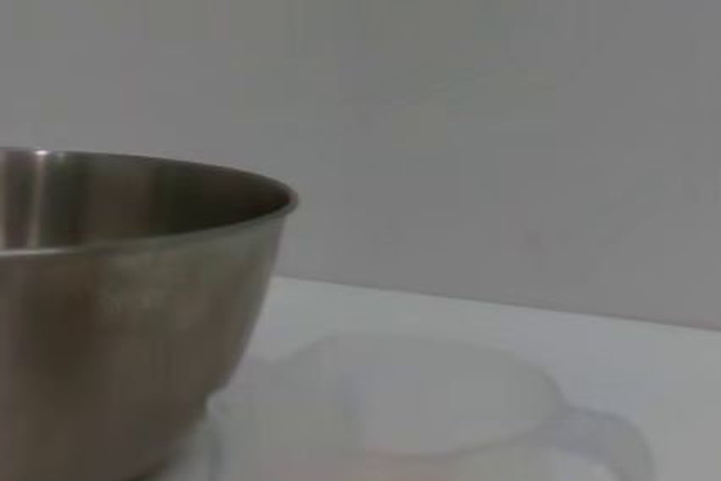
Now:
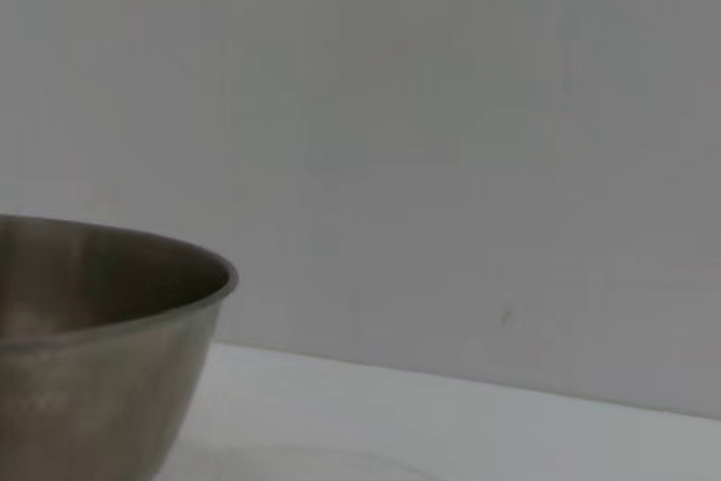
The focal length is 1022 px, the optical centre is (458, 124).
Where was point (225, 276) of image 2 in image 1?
[287, 198]
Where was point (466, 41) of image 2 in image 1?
out of view
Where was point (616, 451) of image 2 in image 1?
[642, 360]
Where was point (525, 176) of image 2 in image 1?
[553, 111]
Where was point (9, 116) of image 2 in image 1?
[64, 63]
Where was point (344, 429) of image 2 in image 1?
[391, 343]
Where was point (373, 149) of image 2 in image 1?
[408, 88]
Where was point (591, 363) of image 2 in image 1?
[617, 283]
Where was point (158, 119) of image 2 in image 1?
[205, 64]
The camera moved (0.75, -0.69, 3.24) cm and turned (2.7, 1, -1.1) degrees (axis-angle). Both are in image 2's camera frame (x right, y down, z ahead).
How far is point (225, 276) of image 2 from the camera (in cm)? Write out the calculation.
In image 1: (287, 198)
Lens distortion: small
Corrected for the turn = (287, 198) rotated by (-2.7, -1, 1.1) degrees = (266, 243)
Disparity in x = 266 - 225 = 41 px
Pixels from centre = 266 - 458 = -192 px
Depth = (focal length * move right - pixels from centre * move ahead) / disparity = (1022 * 0.75 - (-192) * 3.24) / 41 = (766.5 - (-622.08)) / 41 = 1388.58 / 41 = 33.9 cm
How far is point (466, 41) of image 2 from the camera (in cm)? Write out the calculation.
In image 1: out of view, so can't triangulate
Depth by eye ~ 52.8 cm
